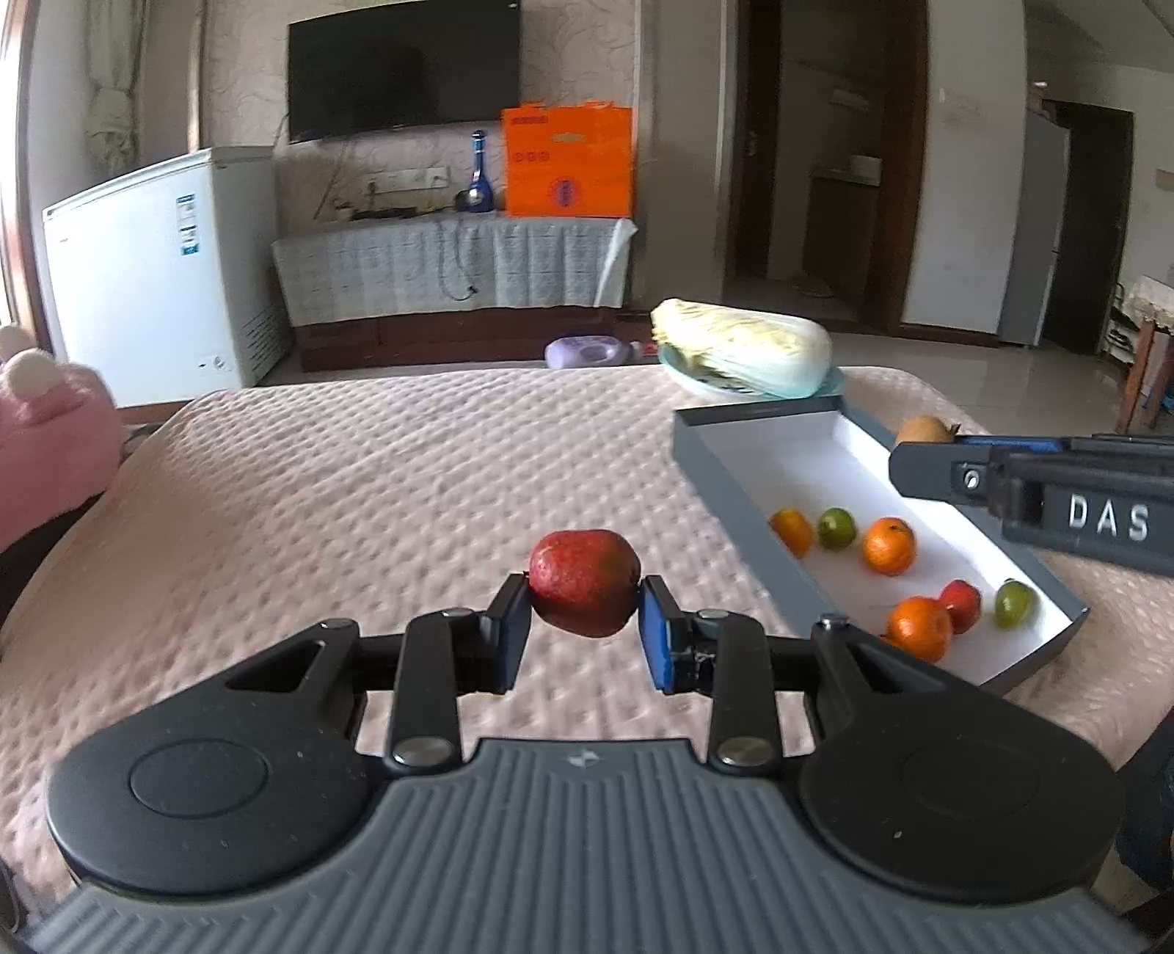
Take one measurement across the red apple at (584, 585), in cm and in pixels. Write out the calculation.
Real size ≈ 2.9 cm
Edge pixels: (584, 530), (584, 635)
Size in the image = 635 − 530 = 105 px
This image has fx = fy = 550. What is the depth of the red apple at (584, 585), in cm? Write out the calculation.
Depth = focal length × real size ÷ size in the image = 550 × 2.9 ÷ 105 = 15.2 cm
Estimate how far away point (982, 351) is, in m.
2.46
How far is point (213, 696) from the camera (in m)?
0.06
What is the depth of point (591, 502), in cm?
39.6
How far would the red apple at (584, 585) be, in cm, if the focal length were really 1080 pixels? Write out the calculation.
Depth = focal length × real size ÷ size in the image = 1080 × 2.9 ÷ 105 = 29.8 cm
